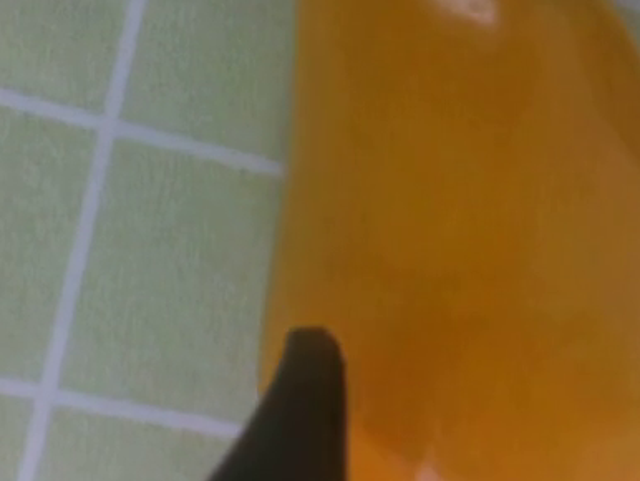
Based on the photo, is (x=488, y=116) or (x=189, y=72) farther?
(x=189, y=72)

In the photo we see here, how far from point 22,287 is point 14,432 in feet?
0.089

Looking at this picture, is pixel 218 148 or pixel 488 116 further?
pixel 218 148

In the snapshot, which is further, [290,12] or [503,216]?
[290,12]

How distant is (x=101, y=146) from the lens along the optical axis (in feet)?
0.625

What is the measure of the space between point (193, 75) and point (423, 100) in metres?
0.054

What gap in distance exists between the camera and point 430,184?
0.517 feet

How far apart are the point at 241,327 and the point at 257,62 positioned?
0.173 ft

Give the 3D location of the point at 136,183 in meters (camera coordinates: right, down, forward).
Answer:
(-0.035, -0.011, 0.192)

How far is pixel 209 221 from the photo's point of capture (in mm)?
196

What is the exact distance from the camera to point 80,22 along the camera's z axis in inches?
7.42

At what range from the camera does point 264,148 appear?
0.651 feet

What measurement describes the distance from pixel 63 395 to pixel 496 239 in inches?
3.48

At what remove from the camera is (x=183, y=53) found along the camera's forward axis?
19.4cm

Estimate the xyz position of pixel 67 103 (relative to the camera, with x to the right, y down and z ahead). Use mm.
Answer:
(-48, -26, 188)

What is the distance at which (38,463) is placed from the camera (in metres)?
0.190

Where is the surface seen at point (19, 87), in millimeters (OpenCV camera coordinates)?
(-56, -29, 186)

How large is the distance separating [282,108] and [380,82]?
4.0cm

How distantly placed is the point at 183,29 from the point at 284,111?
26 millimetres

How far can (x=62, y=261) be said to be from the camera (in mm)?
189

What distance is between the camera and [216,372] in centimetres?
19.8
